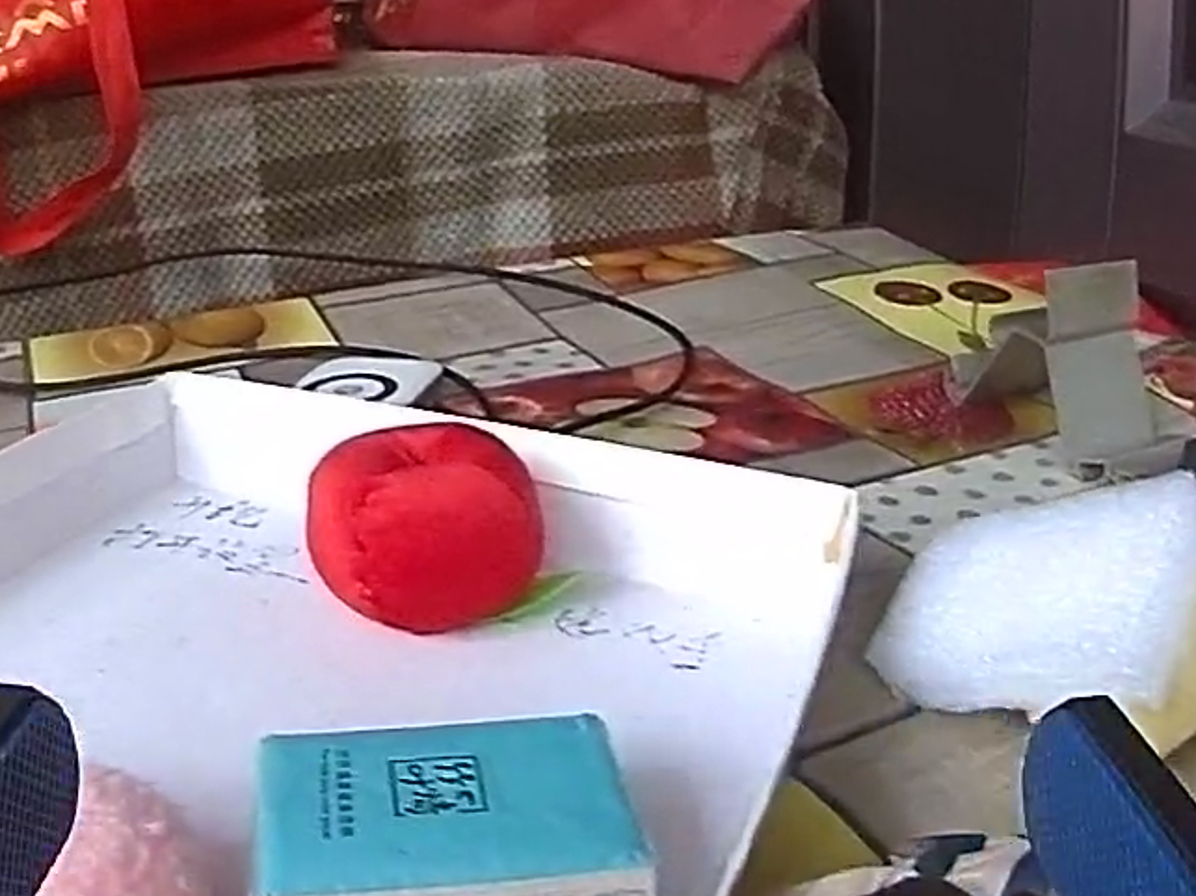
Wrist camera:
[request] Robot gripper fingers open to 10 cm: is the red plush too wide to fit between them? (Y/N)
[reply] N.
[request] To land on the teal pack, should the red plush move up or down on screen?
[reply] Down.
[request] Does sliding the teal pack across to the red plush bring it closer to the camera or take it farther from the camera?
[reply] Farther.
